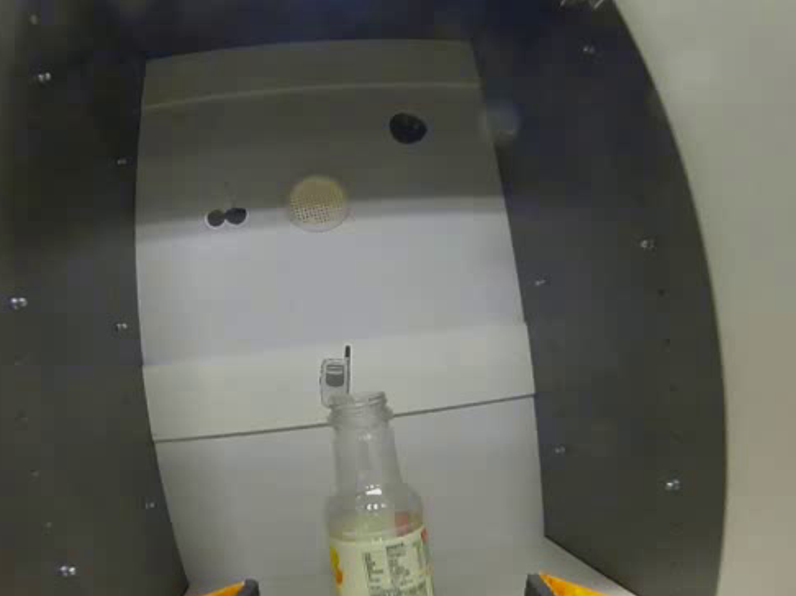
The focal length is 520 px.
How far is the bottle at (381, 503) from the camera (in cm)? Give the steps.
True size ≈ 5.6 cm
Edges: (325, 513), (420, 497)
Size in pixels = √((420 - 325)² + (513 - 497)²) = 96 px
Distance from the camera = focal length × true size / size in pixels = 520 × 5.6 / 96 = 30.3 cm
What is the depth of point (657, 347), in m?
0.27
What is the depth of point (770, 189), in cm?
16.6
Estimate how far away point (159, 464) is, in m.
0.40
